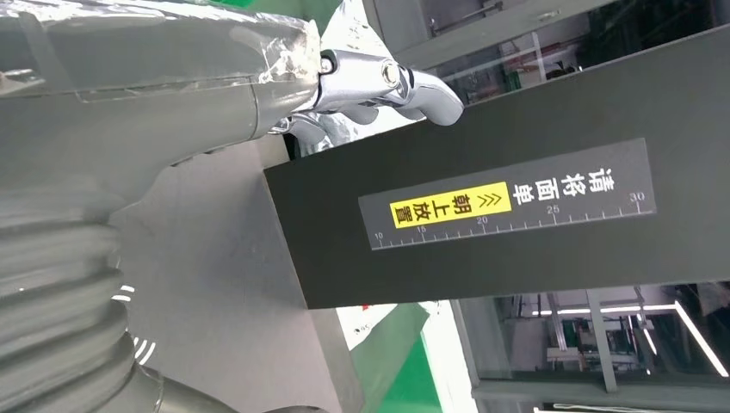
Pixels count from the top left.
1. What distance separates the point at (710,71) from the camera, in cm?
19.6 centimetres
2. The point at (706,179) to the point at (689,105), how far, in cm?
4.3 centimetres
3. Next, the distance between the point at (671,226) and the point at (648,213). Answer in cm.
1.4 centimetres
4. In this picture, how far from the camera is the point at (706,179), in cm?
20.7 centimetres
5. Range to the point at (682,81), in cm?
20.1 centimetres
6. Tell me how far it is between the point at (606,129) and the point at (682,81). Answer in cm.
4.2 centimetres
